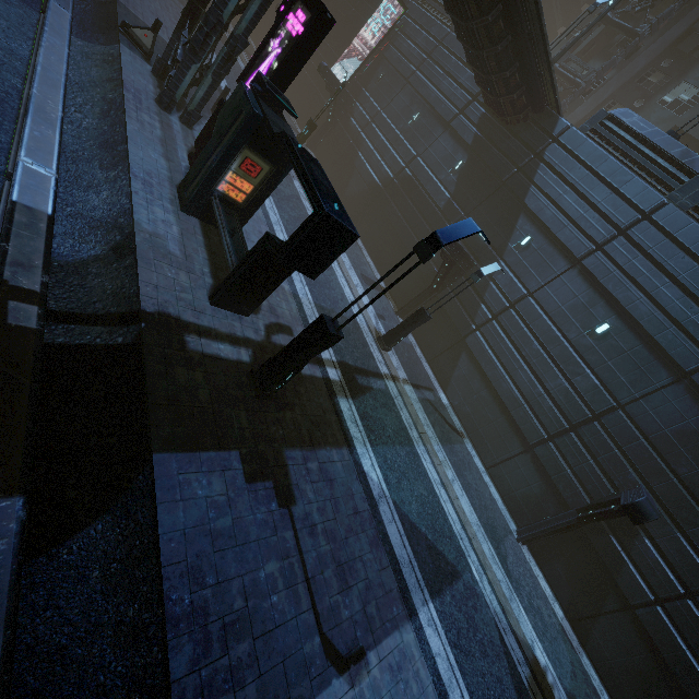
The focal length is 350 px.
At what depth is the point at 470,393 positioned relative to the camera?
17.4 m

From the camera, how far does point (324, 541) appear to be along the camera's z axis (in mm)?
6988

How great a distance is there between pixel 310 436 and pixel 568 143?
1839cm

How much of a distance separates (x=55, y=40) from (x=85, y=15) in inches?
238

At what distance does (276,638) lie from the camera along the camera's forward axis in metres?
5.28

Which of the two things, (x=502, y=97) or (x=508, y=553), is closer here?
(x=508, y=553)

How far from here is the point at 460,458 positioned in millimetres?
14734

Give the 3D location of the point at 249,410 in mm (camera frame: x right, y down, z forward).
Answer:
(-2145, 1301, 7500)

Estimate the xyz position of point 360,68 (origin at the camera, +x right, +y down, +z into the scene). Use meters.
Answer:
(0.90, -22.19, 27.58)

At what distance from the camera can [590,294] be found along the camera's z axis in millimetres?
15086

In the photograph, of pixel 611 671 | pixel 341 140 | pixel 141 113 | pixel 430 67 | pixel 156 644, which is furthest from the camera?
pixel 341 140

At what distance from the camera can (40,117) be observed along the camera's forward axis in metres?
8.41

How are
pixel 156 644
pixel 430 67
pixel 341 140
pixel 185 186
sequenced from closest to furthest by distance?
1. pixel 156 644
2. pixel 185 186
3. pixel 430 67
4. pixel 341 140

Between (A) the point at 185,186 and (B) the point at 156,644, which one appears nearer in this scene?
(B) the point at 156,644

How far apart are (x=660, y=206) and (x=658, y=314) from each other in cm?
456

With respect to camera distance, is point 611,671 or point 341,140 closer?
point 611,671

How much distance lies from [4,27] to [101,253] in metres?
9.36

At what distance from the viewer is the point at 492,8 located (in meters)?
13.4

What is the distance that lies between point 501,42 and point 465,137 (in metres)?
5.83

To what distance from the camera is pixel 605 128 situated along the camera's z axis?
16438mm

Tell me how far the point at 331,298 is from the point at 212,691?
11818mm

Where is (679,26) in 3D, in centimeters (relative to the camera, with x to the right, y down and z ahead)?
(2484, -2427, 2628)

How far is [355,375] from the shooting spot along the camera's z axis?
12.0 m
